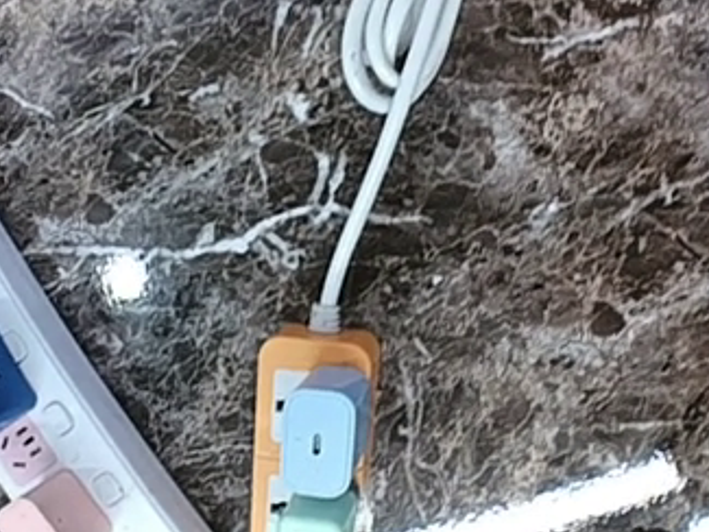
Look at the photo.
which of the light-blue plug near column 328, row 439 and pixel column 542, row 144 does the camera see from farther away Answer: Pixel column 542, row 144 is more distant.
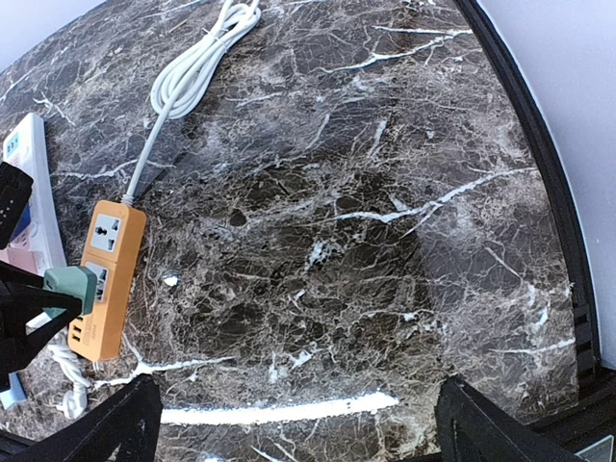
which of pixel column 480, row 433 and pixel column 426, row 185 does the camera see from farther away Answer: Pixel column 426, row 185 is more distant.
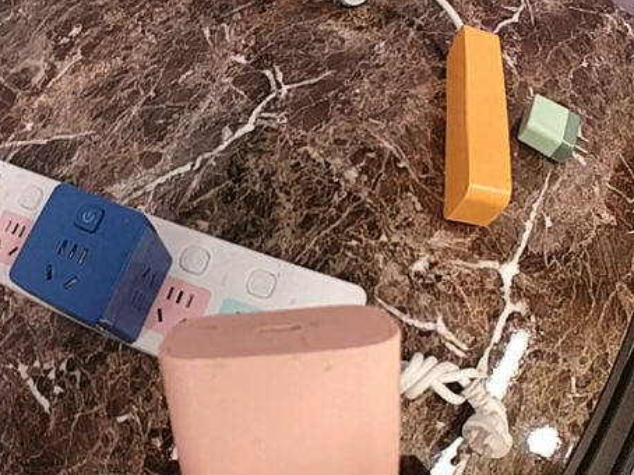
which of pixel column 292, row 168 and the pink plug near column 278, row 430 does the camera see from farther away Answer: Pixel column 292, row 168 is more distant.
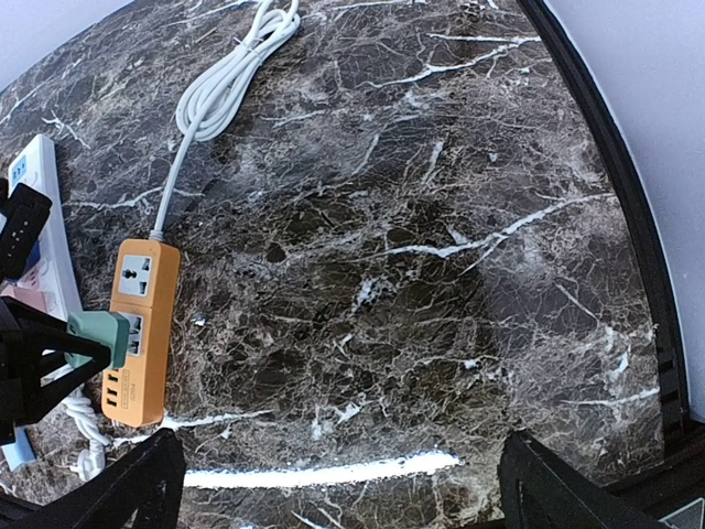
which of the plug near column 97, row 327 and the orange strip near column 148, row 316 does the camera see from farther away Answer: The orange strip is more distant.
